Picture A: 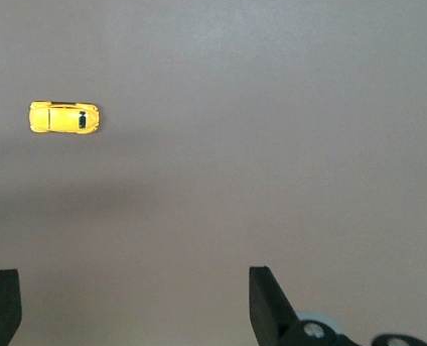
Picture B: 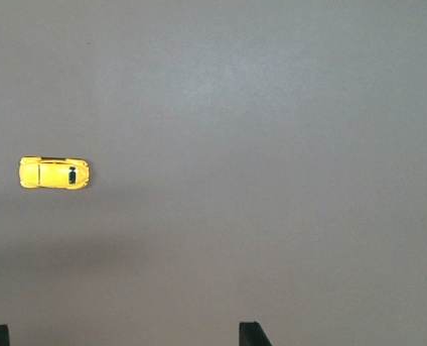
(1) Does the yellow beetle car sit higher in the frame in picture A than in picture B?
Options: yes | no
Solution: yes
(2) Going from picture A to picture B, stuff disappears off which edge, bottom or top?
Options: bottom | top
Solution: bottom
